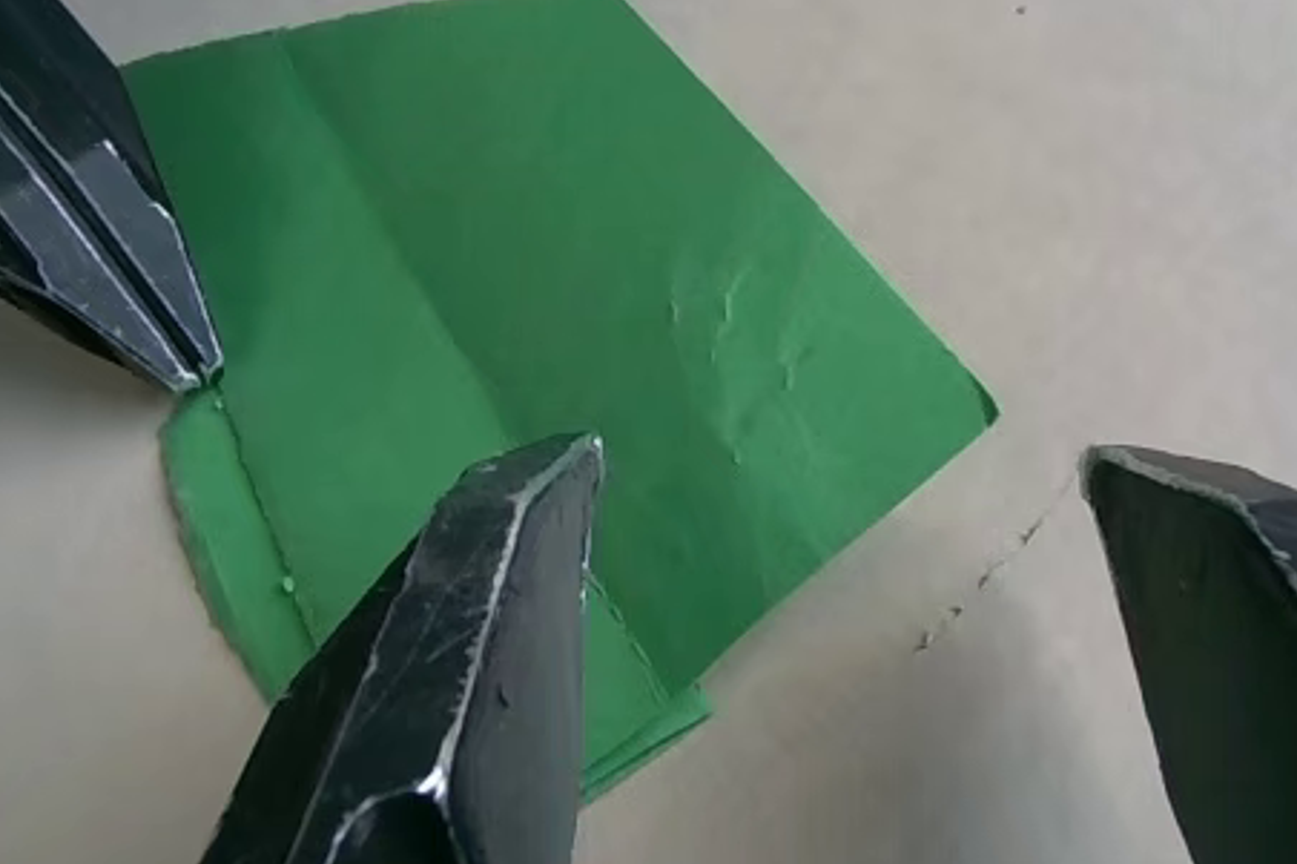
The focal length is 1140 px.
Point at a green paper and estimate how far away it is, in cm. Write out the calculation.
Location: (483, 231)
Edge pixels: (203, 590), (721, 110)
Apparent span = √((721 - 203)² + (590 - 110)²) = 706 px
True span ≈ 9.4 cm
Depth = focal length × true span / apparent span = 1140 × 9.4 / 706 = 15.2 cm
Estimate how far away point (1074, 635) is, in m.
0.119
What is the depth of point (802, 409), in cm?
13.8
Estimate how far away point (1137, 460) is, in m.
0.106
